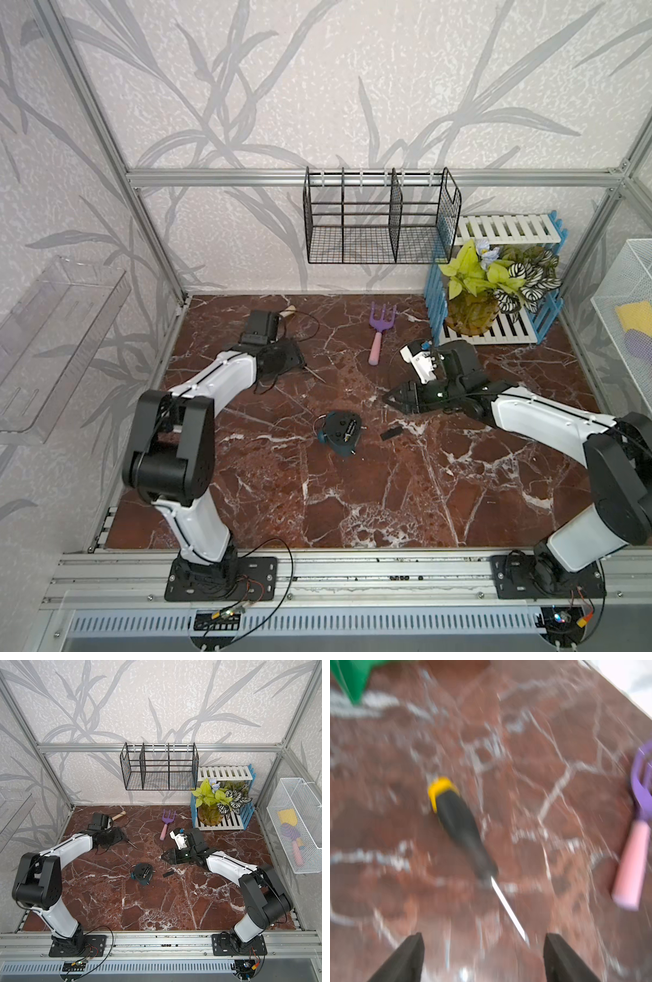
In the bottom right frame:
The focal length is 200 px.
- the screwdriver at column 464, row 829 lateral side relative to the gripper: left
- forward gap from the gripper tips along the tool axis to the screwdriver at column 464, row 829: 0.08 m
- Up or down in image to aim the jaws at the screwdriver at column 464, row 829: up
